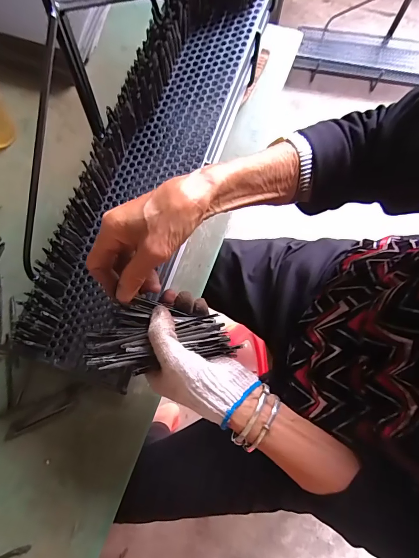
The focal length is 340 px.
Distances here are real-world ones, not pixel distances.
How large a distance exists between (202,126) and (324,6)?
1484mm

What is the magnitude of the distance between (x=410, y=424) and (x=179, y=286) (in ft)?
1.05

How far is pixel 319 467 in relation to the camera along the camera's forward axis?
29.7 cm

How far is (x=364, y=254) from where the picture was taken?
0.47m

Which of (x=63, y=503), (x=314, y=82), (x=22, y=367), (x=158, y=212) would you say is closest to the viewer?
(x=158, y=212)

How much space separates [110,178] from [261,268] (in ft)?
0.87

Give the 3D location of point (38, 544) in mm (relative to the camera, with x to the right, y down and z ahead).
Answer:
(-216, 336, 364)

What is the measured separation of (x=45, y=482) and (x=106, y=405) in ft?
0.42

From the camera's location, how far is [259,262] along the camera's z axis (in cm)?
57.3

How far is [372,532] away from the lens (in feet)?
0.94

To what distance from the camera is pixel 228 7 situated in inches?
20.58

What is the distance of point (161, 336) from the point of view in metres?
0.31

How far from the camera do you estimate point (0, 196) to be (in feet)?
1.76

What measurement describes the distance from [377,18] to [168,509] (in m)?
1.80

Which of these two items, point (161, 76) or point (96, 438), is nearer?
point (96, 438)

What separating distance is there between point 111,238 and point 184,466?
0.37m

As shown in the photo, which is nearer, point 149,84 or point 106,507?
point 106,507

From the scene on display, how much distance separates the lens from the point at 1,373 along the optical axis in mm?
435

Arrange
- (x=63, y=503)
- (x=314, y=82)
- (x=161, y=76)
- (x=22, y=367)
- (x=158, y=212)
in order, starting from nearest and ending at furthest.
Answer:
(x=158, y=212) → (x=63, y=503) → (x=22, y=367) → (x=161, y=76) → (x=314, y=82)

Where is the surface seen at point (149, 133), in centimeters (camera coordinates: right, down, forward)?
(-8.3, -18.4, 47.3)

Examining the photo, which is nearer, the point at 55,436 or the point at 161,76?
the point at 55,436

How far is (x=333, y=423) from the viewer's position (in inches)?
15.04

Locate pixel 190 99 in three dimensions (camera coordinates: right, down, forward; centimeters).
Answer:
(-3.0, -22.8, 48.6)
